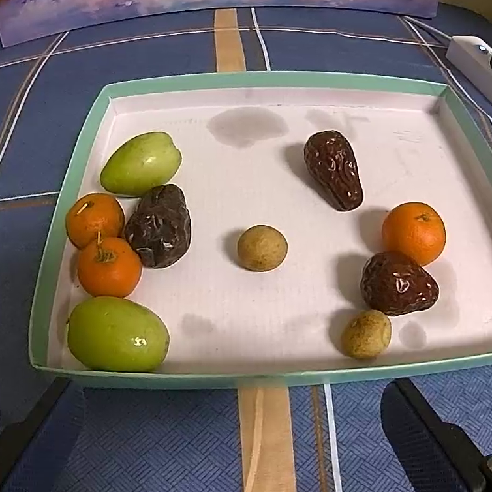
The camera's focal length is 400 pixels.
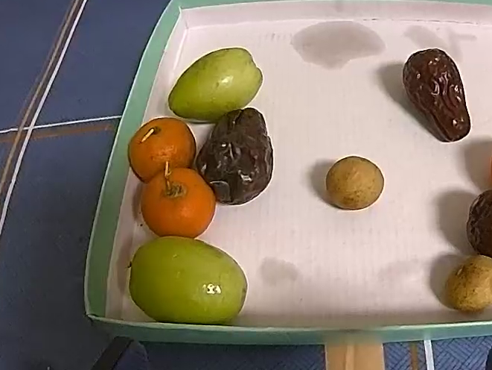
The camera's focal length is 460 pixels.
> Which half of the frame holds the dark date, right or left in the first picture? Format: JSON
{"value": "right"}
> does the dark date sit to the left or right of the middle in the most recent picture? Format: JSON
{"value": "right"}
